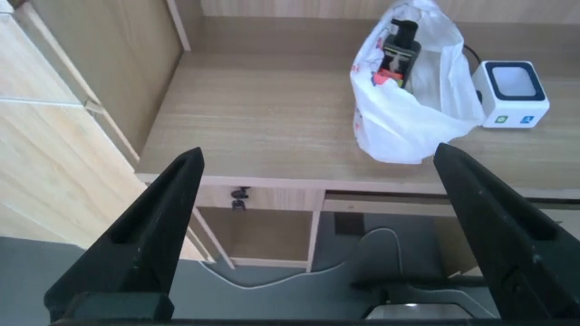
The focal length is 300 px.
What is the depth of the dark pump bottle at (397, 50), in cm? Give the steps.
Real size ≈ 6.0 cm
Edges: (383, 46), (416, 57)
Apparent size = sqrt((416 - 383)^2 + (57 - 46)^2) = 35 px
Depth = focal length * real size / apparent size = 300 * 6.0 / 35 = 51.4 cm
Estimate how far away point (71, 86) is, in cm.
41.0
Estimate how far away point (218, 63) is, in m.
0.656
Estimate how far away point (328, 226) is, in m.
1.205
